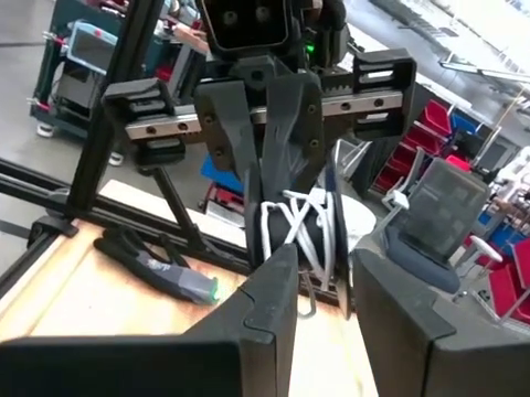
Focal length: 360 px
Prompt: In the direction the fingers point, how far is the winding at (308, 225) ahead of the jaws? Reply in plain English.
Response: The remaining forward travel before the fingers are even with the winding at (308, 225) is 3.9 centimetres.

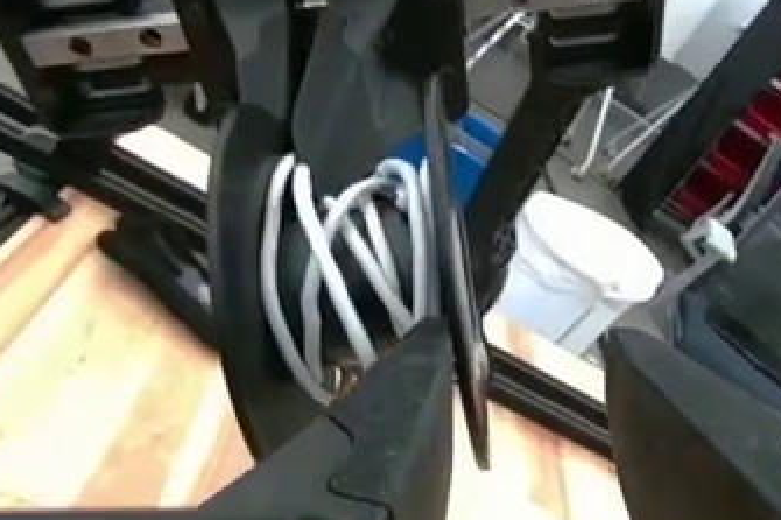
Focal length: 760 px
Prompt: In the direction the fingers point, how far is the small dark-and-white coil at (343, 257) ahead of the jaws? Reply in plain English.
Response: The remaining forward travel before the fingers are even with the small dark-and-white coil at (343, 257) is 2.5 centimetres.

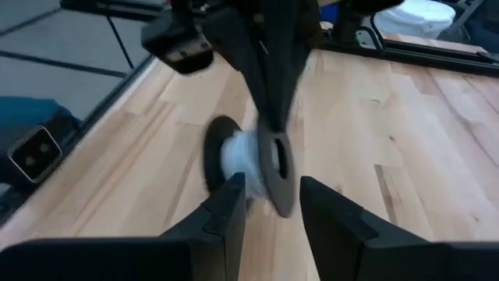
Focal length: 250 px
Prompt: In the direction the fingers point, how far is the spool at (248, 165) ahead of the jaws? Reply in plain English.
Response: The remaining forward travel before the fingers are even with the spool at (248, 165) is 3.0 centimetres.

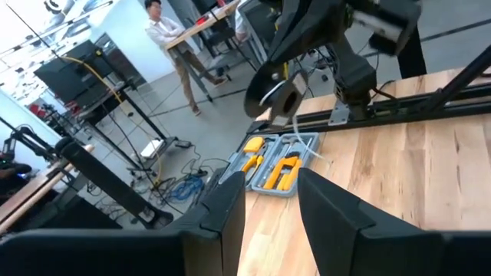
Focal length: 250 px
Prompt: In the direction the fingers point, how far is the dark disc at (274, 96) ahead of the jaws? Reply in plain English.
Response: The remaining forward travel before the fingers are even with the dark disc at (274, 96) is 14.1 centimetres.

